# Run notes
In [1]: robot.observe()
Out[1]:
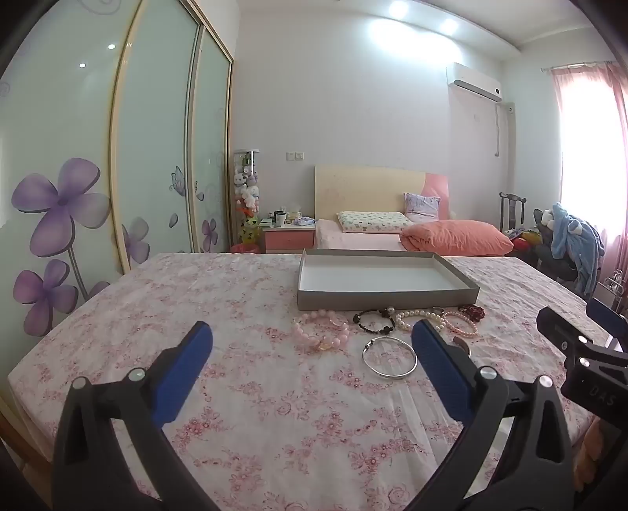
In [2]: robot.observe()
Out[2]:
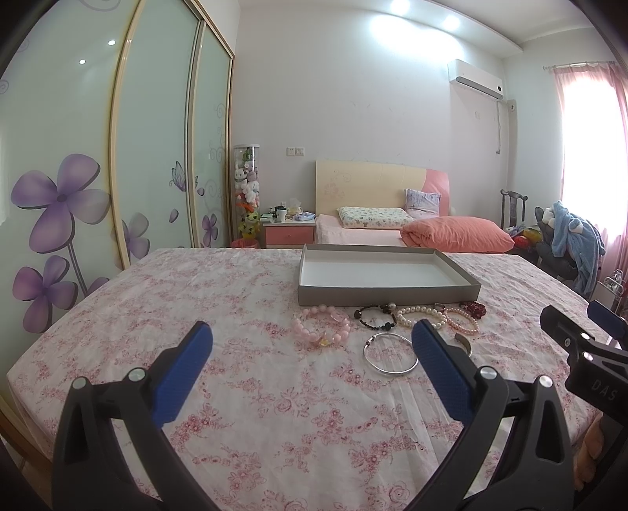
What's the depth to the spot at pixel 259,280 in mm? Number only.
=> 446
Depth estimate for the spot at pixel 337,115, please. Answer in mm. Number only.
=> 2122
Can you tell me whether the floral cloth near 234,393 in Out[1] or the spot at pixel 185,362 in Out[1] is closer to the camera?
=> spot at pixel 185,362 in Out[1]
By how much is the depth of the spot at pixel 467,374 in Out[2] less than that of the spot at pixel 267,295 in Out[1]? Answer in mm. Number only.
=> 349
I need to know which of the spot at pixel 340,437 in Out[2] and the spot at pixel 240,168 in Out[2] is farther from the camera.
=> spot at pixel 240,168 in Out[2]
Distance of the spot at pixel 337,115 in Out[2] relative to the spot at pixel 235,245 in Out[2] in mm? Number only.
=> 1612
